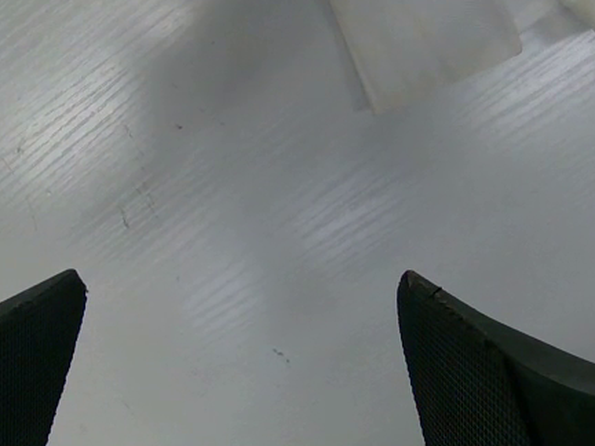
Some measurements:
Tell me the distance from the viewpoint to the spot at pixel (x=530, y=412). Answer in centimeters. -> Close to 7.7 centimeters.
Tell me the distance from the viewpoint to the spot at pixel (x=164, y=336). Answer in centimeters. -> Close to 26.5 centimeters.
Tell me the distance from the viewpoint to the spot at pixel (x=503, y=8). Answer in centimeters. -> Close to 22.6 centimeters.
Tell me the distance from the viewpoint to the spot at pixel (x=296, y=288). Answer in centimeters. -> Close to 26.4 centimeters.
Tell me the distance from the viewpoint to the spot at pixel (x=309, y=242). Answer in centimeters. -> Close to 25.6 centimeters.
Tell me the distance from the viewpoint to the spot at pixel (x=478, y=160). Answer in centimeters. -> Close to 25.1 centimeters.
